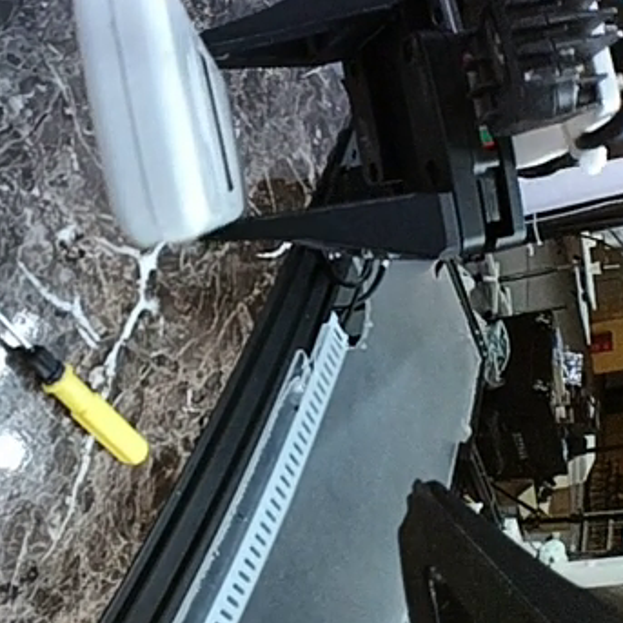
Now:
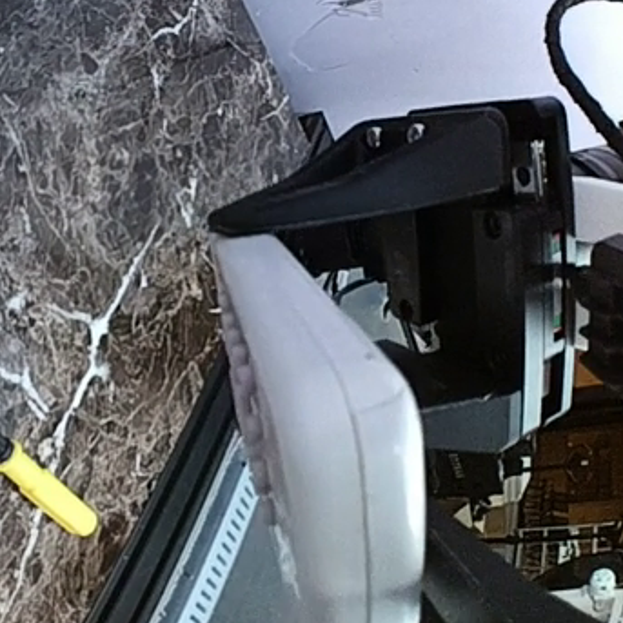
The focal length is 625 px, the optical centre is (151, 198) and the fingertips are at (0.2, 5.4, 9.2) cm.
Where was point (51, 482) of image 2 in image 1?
[102, 407]
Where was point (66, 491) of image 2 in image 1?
[117, 417]
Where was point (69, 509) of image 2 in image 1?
[121, 436]
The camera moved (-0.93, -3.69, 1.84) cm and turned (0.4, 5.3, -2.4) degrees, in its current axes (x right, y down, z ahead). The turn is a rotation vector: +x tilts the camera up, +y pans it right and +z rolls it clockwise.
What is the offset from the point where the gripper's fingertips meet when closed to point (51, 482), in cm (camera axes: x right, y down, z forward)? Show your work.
Same point in image 1: (102, 407)
Lens distortion: too large to triangulate
Depth ≈ 30.6 cm
Right of the camera ≈ -5.3 cm
Down from the camera ≈ 15.1 cm
From the fingertips = (right, down, depth) - fingertips = (-5.3, 15.1, 30.6) - (0.2, 5.4, 9.2) = (-5.5, 9.7, 21.4) cm
If I closed now, would that point be between the fingertips? no
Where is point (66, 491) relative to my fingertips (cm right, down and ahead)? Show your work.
Same point in image 1: (117, 417)
Lens distortion: too large to triangulate
Depth ≈ 31.2 cm
Right of the camera ≈ -4.7 cm
Down from the camera ≈ 15.9 cm
From the fingertips = (right, down, depth) - fingertips = (-4.7, 15.9, 31.2) - (0.2, 5.4, 9.2) = (-4.9, 10.5, 22.0) cm
If I closed now, would that point be between the fingertips? no
